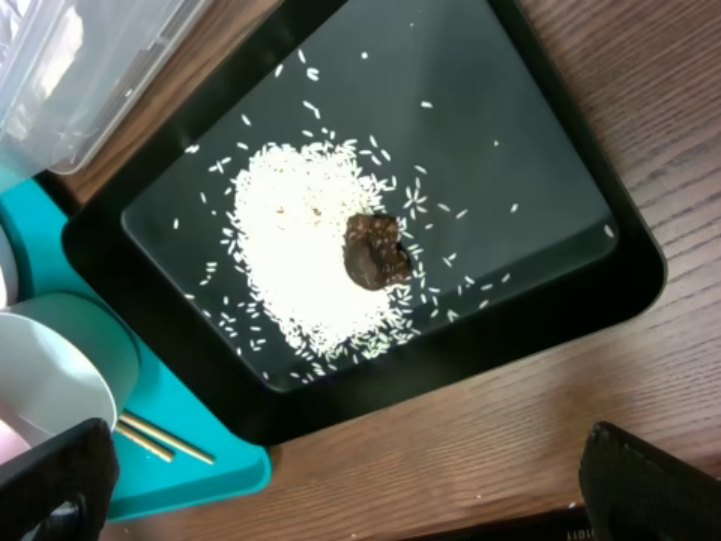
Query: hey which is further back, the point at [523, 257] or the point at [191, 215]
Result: point at [191, 215]
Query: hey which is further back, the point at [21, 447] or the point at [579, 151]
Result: point at [21, 447]
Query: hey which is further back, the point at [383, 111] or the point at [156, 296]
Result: point at [156, 296]
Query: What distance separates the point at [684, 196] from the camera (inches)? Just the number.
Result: 8.7
